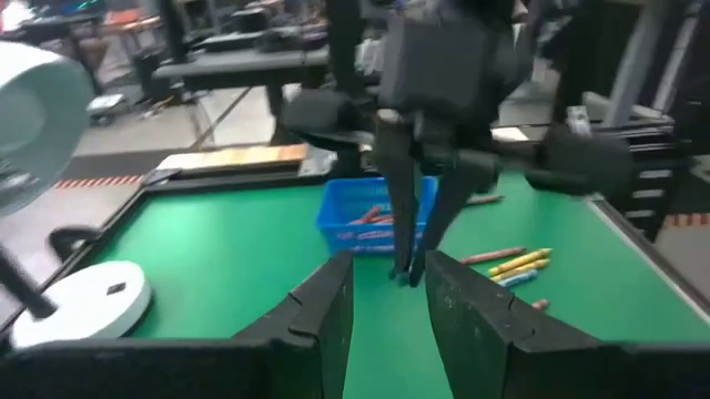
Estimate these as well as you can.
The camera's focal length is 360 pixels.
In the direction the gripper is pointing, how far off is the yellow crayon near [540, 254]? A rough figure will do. 28 cm.
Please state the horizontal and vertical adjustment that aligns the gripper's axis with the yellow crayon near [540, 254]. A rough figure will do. Move the gripper 21 cm right and 15 cm down.
